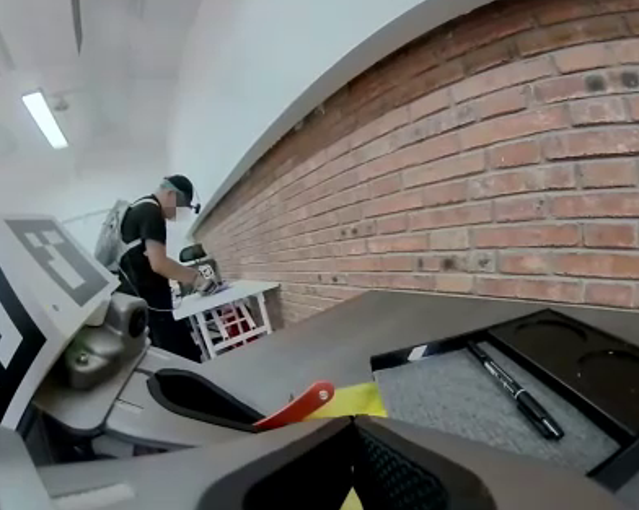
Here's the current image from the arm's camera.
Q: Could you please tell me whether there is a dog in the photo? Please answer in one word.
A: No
Q: Which is further into the scene, the point at x=413, y=354 or the person seen at x=158, y=255?
A: The person seen at x=158, y=255
Q: Find the depth of the point at x=467, y=232. Report lengths in centimetres.
A: 52.0 cm
Q: Tell me by how much the point at x=362, y=211 is farther from the camera than the point at x=217, y=440. Report lengths in centimetres.
A: 69.8 cm
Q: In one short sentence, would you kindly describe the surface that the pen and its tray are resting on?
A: They are on a flat grey tabletop.
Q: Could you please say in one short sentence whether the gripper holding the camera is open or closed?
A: The gripper's dark jaws appear to be closed, with their tips together.
